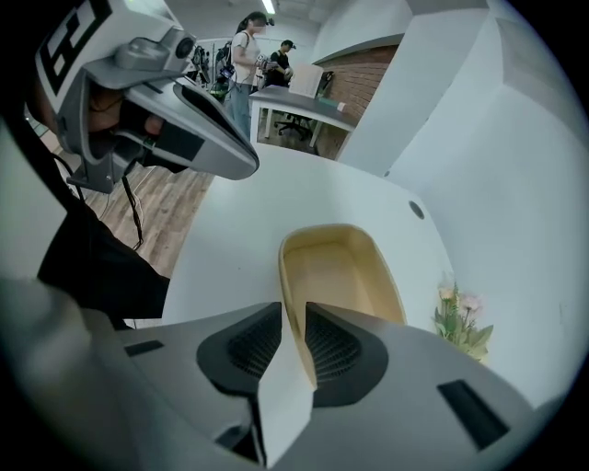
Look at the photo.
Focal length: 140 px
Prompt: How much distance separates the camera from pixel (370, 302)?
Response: 6.0in

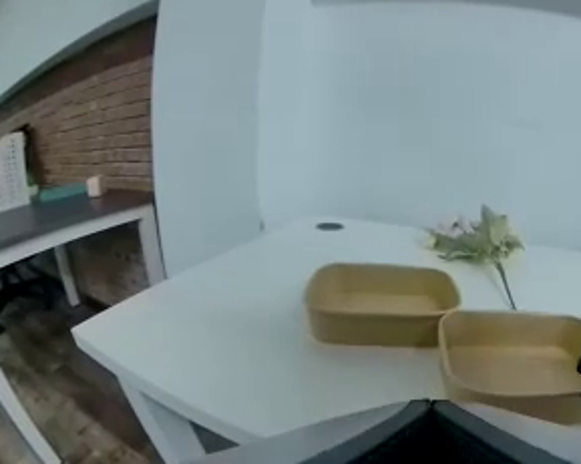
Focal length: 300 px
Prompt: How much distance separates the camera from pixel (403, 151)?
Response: 28.8in

